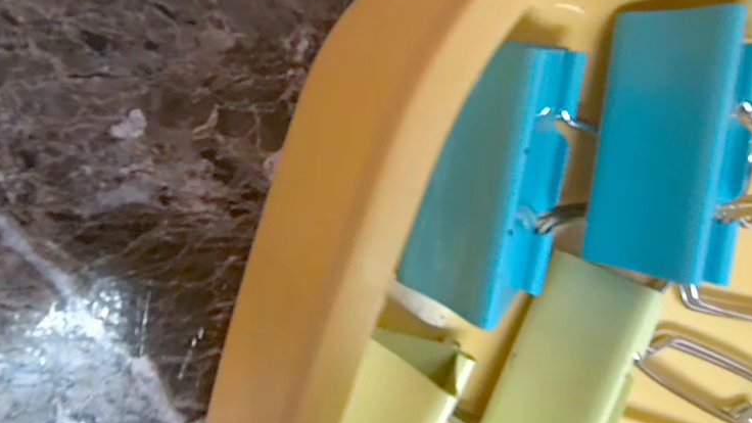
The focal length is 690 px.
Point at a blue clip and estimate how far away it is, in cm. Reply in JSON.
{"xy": [480, 245], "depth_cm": 13.1}
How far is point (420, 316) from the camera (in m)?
0.154
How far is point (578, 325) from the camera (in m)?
0.150
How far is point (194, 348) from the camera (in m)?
0.144
